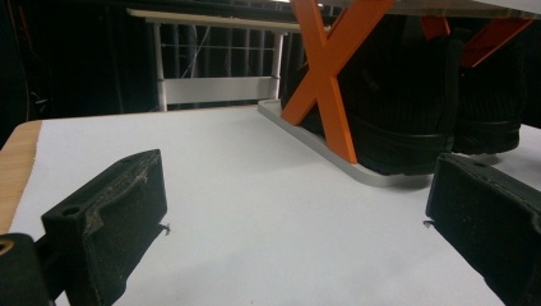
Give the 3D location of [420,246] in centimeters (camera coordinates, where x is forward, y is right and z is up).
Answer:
(19.3, 10.5, -6.5)

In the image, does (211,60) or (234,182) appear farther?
(211,60)

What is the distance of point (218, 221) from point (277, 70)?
5.792 feet

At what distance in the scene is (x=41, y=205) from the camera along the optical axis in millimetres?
198

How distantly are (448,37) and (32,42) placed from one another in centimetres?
197.7

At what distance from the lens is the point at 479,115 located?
0.313 m

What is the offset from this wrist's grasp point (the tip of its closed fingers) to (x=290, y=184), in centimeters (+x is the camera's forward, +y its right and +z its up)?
(14.0, 0.8, -2.1)

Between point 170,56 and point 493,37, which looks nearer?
point 493,37

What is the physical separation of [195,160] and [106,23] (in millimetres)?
1402

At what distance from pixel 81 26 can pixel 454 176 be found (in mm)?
1802

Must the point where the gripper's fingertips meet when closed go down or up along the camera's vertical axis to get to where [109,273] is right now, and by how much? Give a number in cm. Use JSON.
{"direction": "down", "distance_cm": 2.1}

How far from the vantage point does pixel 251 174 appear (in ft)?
0.864

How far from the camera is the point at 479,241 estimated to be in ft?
0.240

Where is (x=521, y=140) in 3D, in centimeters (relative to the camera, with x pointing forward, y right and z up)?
(42.3, 38.6, 1.9)

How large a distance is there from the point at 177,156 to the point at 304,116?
15.5cm

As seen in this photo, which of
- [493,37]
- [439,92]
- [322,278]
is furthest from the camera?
[493,37]

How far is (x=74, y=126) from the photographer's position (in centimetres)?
32.8

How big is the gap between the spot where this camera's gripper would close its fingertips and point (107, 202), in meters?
0.068

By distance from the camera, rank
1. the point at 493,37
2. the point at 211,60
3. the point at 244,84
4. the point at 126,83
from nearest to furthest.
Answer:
the point at 493,37 < the point at 126,83 < the point at 244,84 < the point at 211,60

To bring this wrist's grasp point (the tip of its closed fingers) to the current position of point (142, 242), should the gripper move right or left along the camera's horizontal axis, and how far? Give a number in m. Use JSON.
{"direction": "left", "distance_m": 0.046}

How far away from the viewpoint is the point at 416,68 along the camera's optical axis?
9.86 inches

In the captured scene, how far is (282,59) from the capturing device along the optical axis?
95.02 inches

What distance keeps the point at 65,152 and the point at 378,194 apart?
30.4cm

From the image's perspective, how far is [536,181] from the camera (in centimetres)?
29.8

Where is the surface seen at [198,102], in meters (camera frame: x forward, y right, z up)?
(1.792, -0.467, 0.328)

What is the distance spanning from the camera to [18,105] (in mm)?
1009
